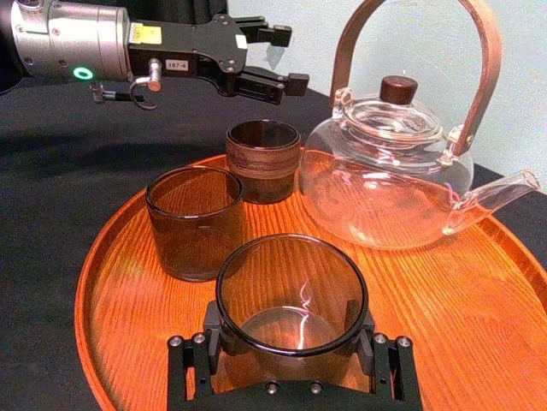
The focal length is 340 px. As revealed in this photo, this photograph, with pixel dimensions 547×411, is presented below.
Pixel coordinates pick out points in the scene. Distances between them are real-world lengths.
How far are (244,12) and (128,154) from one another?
0.577 m

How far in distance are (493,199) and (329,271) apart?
138 mm

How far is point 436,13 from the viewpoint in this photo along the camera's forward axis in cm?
42.6

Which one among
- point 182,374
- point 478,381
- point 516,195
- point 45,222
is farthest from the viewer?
point 45,222

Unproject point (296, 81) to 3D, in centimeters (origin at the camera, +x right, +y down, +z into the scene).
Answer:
(1.8, -11.3, 29.4)

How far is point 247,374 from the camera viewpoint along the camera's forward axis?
15.4 centimetres

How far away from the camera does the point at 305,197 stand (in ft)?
0.968

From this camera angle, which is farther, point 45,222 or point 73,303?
point 45,222

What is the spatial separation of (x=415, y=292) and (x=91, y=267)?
0.231 m

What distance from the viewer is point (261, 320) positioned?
0.190m

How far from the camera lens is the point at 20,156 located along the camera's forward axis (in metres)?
0.404

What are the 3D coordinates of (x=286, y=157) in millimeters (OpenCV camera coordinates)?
(10, -47, 304)

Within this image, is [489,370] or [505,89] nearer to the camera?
[489,370]

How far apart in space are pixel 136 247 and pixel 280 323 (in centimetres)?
14.3

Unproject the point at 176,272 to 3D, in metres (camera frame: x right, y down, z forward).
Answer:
(-0.070, 0.044, 0.238)

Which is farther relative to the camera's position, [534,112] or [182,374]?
[534,112]

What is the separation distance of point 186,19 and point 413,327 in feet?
2.988

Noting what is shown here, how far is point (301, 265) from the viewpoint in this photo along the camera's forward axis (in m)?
0.187

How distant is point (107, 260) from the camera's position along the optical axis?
0.254 meters

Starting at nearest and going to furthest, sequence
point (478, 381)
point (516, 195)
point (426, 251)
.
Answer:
point (478, 381), point (516, 195), point (426, 251)

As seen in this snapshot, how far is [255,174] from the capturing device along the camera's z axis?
0.309 meters

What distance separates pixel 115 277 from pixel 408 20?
484 millimetres

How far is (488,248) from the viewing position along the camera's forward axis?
0.282 meters
